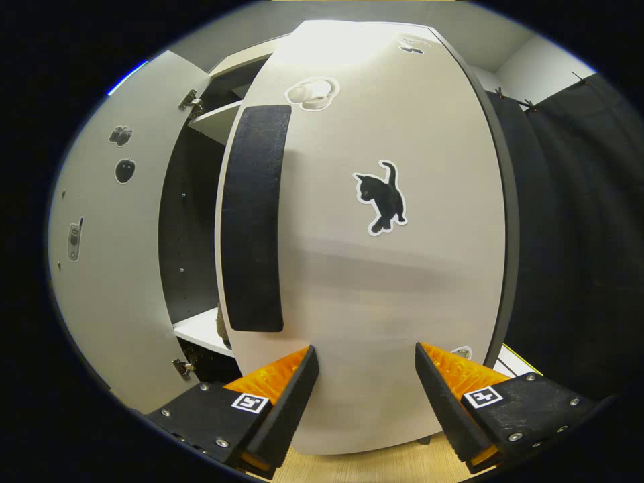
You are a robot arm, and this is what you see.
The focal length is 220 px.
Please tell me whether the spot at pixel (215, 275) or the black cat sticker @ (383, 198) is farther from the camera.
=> The spot at pixel (215, 275)
